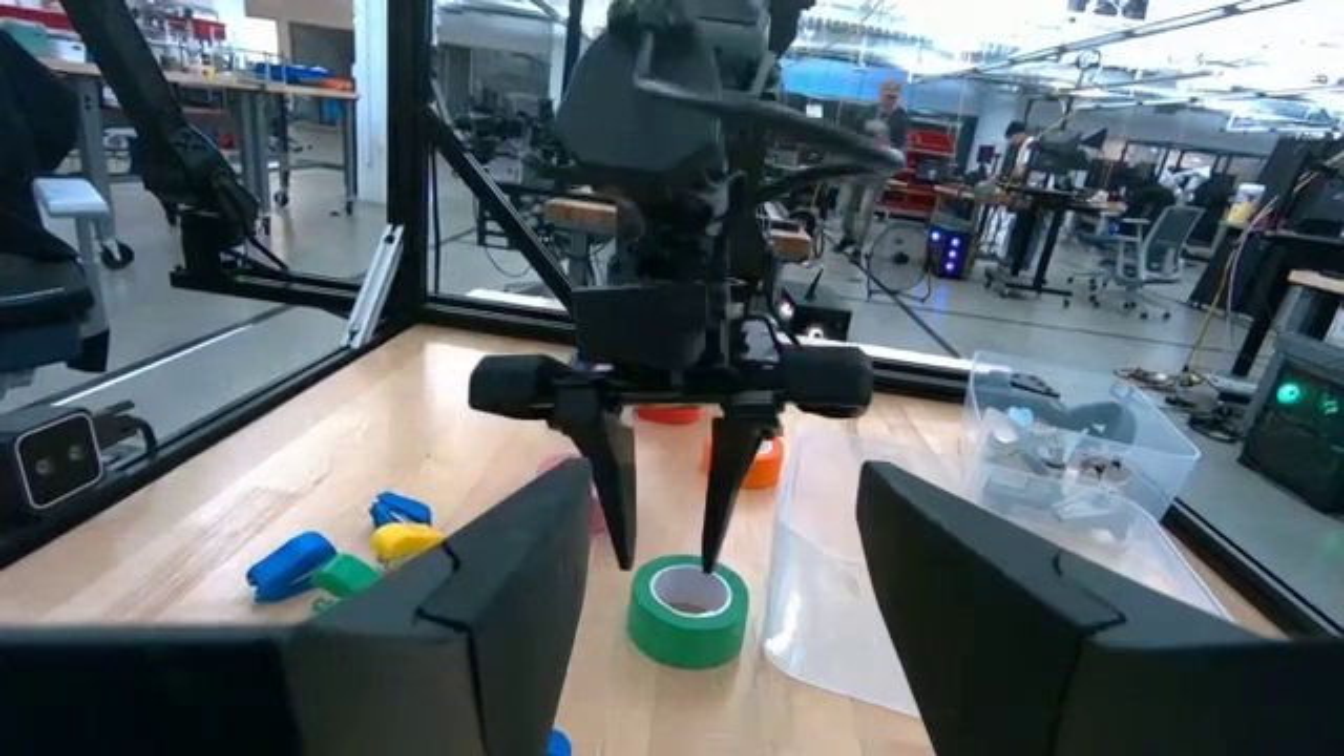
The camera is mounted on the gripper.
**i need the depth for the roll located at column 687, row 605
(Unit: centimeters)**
35.3 cm

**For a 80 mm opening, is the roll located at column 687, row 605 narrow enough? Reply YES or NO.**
YES

